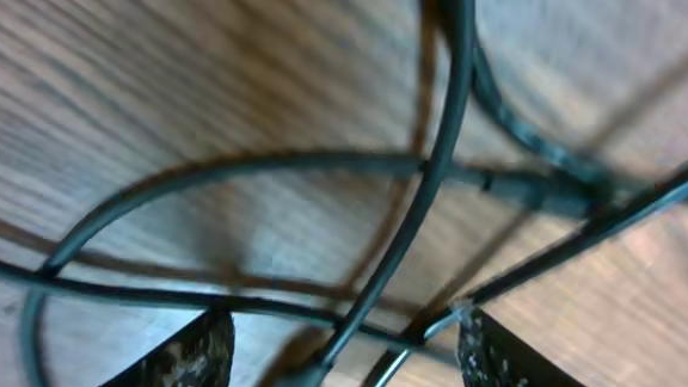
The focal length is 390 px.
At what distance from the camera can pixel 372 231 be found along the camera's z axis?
9.7 centimetres

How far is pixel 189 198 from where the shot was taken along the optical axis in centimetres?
8.9

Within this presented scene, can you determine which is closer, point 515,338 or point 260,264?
point 515,338

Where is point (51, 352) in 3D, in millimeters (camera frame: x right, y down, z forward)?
(-78, 43, 105)

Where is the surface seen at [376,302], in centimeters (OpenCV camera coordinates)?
(0.9, 3.0, 10.8)

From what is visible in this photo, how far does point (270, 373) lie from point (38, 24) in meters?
0.102

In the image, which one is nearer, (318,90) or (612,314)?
(318,90)

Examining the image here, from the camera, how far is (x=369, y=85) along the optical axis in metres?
0.081

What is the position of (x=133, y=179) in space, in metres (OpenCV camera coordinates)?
(-0.046, -0.003, 0.085)

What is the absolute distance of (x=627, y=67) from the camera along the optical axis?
0.085 metres

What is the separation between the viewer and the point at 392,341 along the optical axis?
114 millimetres

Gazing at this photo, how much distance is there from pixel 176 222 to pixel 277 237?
0.024 m

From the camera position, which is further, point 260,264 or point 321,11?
point 260,264

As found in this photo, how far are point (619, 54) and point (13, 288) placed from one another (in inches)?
5.95

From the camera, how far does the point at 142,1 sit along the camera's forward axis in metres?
0.070

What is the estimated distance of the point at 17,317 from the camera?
0.323 feet

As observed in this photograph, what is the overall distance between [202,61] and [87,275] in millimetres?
61

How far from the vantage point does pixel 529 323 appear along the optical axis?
0.118 m

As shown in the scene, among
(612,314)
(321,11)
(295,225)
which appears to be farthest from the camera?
(612,314)

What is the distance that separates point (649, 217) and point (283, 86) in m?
0.103

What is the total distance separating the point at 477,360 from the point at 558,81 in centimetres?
6.3

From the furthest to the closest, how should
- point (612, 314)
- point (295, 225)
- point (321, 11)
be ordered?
point (612, 314), point (295, 225), point (321, 11)

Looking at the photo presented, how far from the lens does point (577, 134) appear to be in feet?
0.299
